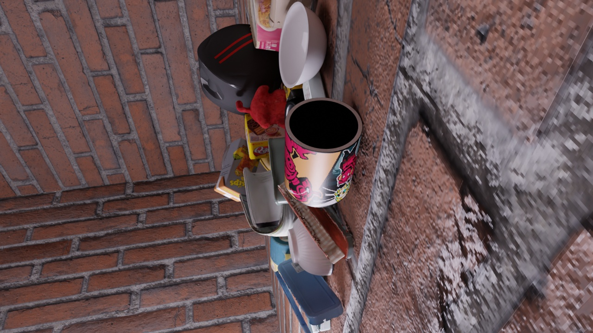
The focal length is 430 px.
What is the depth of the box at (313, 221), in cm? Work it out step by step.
Edge pixels: (283, 182), (339, 260)
Actual size ≈ 14.0 cm
Size in the image = sqrt((339 - 283)^2 + (260 - 182)^2) = 96 px
Depth = focal length * actual size / size in the image = 430 * 14.0 / 96 = 62.7 cm
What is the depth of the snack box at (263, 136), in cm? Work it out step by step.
Edge pixels: (250, 114), (250, 158)
Actual size ≈ 9.5 cm
Size in the image = 158 - 114 = 44 px
Depth = focal length * actual size / size in the image = 430 * 9.5 / 44 = 92.8 cm
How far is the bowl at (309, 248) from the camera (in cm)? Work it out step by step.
Edge pixels: (293, 222), (331, 273)
Actual size ≈ 11.2 cm
Size in the image = sqrt((331 - 293)^2 + (273 - 222)^2) = 64 px
Depth = focal length * actual size / size in the image = 430 * 11.2 / 64 = 75.2 cm
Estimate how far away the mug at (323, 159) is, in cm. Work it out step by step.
Edge pixels: (321, 97), (321, 207)
Actual size ≈ 12.8 cm
Size in the image = 207 - 97 = 110 px
Depth = focal length * actual size / size in the image = 430 * 12.8 / 110 = 50.0 cm
